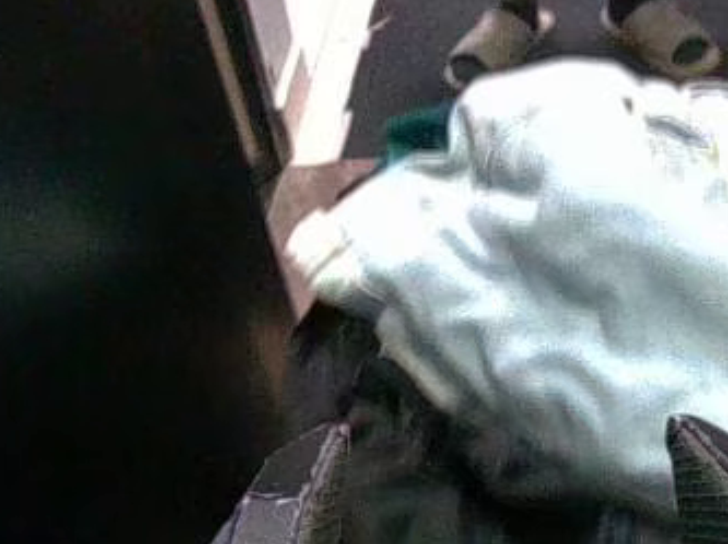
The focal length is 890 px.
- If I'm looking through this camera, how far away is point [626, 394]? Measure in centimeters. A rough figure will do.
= 31
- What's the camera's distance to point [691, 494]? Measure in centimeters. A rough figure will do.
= 10
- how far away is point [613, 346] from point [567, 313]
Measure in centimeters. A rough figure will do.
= 2
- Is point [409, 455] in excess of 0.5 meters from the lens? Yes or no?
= no
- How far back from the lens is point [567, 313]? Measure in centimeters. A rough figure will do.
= 33
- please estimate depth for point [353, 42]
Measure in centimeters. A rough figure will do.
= 153
